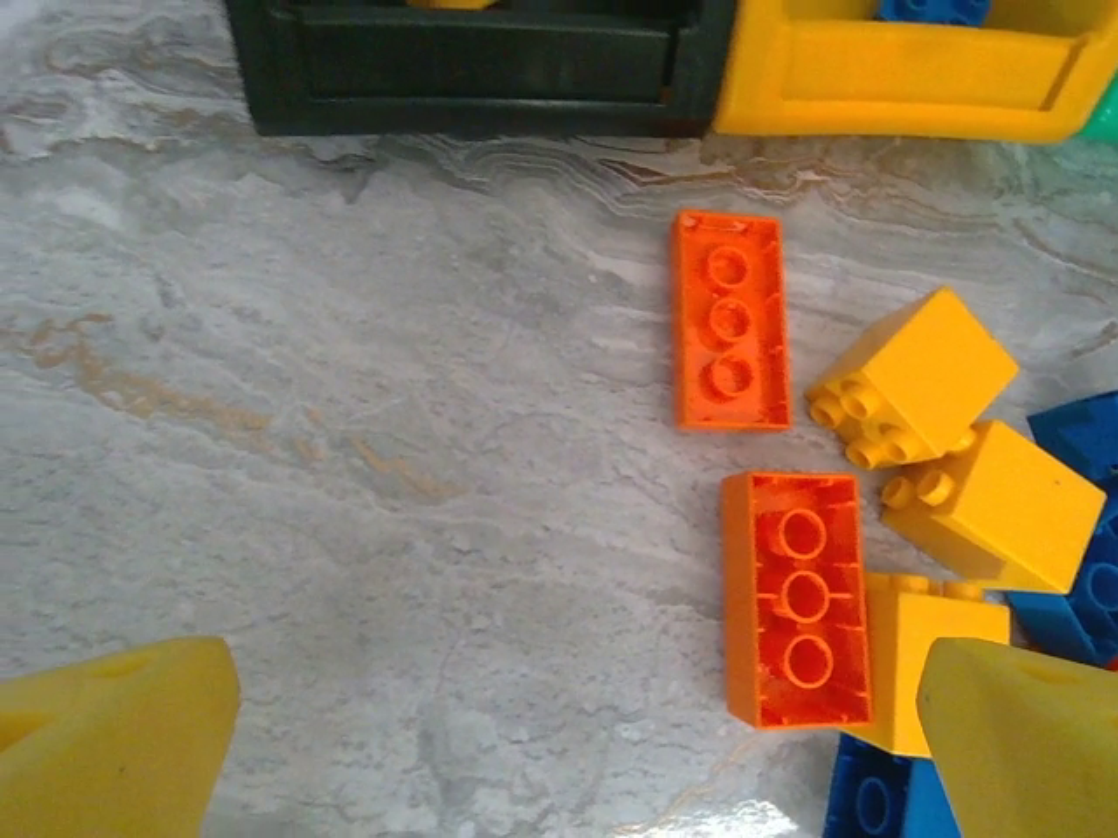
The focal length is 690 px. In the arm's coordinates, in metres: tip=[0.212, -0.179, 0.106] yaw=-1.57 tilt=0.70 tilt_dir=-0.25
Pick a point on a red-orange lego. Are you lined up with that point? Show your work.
Red-orange lego: pixel (731, 332)
Where the gripper would land if lowered straight down: (507, 630)
Gap right in the picture ~ 0.063 m
Gap up in the picture ~ 0.084 m
Picture right, in the arm's axes = (cos(yaw), sin(yaw)) = (cos(-1.57), sin(-1.57)) = (0.001, -1.000)
Picture up, in the arm's axes = (-sin(yaw), cos(yaw)) = (1.000, 0.001)
Move = gap right * picture right + gap up * picture up = 0.063 * (0.001, -1.000) + 0.084 * (1.000, 0.001) = (0.084, -0.063) m
Goal = tip + move = (0.212, -0.179) + (0.084, -0.063) = (0.296, -0.242) m
Distance to move = sqrt(0.084**2 + (-0.063)**2) = 0.105 m
Lined up (within 0.02 m)? 0.105 >= 0.02, so no
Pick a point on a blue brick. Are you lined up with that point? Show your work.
Blue brick: pixel (1076, 432)
Where the gripper would land if lowered straight down: (507, 630)
Gap right in the picture ~ 0.172 m
Gap up in the picture ~ 0.056 m
Picture right, in the arm's axes = (cos(yaw), sin(yaw)) = (cos(-1.57), sin(-1.57)) = (0.001, -1.000)
Picture up, in the arm's axes = (-sin(yaw), cos(yaw)) = (1.000, 0.001)
Move = gap right * picture right + gap up * picture up = 0.172 * (0.001, -1.000) + 0.056 * (1.000, 0.001) = (0.056, -0.172) m
Goal = tip + move = (0.212, -0.179) + (0.056, -0.172) = (0.268, -0.351) m
Distance to move = sqrt(0.056**2 + (-0.172)**2) = 0.181 m
Lined up (within 0.02 m)? 0.181 >= 0.02, so no
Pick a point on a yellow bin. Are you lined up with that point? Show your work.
Yellow bin: pixel (813, 68)
Where the gripper would land if lowered straight down: (507, 630)
Gap right in the picture ~ 0.075 m
Gap up in the picture ~ 0.146 m
Picture right, in the arm's axes = (cos(yaw), sin(yaw)) = (cos(-1.57), sin(-1.57)) = (0.001, -1.000)
Picture up, in the arm's axes = (-sin(yaw), cos(yaw)) = (1.000, 0.001)
Move = gap right * picture right + gap up * picture up = 0.075 * (0.001, -1.000) + 0.146 * (1.000, 0.001) = (0.146, -0.075) m
Goal = tip + move = (0.212, -0.179) + (0.146, -0.075) = (0.358, -0.254) m
Distance to move = sqrt(0.146**2 + (-0.075)**2) = 0.164 m
Lined up (within 0.02 m)? 0.164 >= 0.02, so no
